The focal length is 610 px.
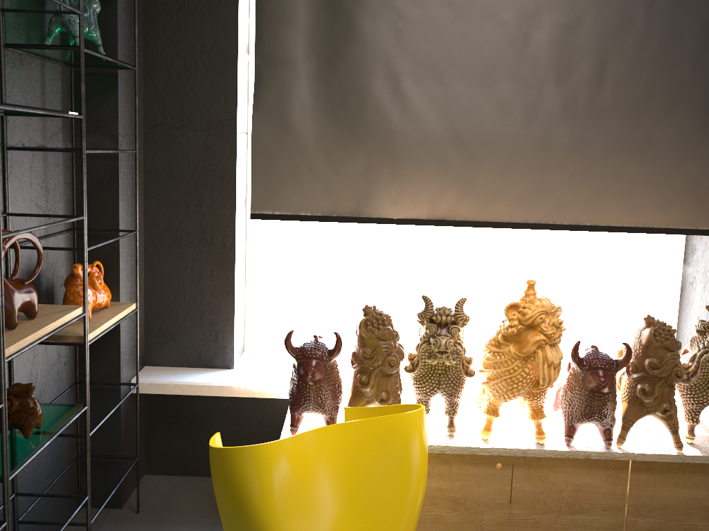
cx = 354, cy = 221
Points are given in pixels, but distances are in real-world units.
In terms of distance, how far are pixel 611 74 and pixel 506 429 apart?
166 centimetres

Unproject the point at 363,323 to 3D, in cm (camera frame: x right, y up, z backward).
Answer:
(3, -38, -228)

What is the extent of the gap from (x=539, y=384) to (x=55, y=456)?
6.40 feet

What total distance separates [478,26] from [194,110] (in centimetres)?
136

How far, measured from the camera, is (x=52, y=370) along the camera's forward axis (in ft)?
8.02

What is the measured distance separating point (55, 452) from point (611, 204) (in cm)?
266

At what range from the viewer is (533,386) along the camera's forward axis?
90.4 inches

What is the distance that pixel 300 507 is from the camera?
5.22ft

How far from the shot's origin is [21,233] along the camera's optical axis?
1691mm

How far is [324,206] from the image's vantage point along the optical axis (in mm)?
2898

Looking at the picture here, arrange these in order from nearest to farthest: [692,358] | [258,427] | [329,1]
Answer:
[692,358] → [329,1] → [258,427]

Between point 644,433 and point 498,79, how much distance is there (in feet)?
5.40

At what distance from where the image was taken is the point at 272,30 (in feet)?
9.21

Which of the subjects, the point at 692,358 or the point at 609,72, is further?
the point at 609,72

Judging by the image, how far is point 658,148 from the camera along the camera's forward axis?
9.32 feet

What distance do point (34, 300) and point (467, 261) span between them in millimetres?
2049

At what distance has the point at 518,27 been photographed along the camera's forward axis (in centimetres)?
280

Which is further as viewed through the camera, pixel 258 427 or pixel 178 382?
pixel 258 427

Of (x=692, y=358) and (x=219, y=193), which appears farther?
(x=219, y=193)

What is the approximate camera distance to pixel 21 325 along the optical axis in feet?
6.11

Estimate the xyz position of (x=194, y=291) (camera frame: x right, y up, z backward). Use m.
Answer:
(-0.77, -0.34, -2.94)

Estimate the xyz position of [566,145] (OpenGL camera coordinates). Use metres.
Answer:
(0.99, 0.35, -2.84)

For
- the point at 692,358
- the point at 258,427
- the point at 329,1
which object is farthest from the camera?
the point at 258,427
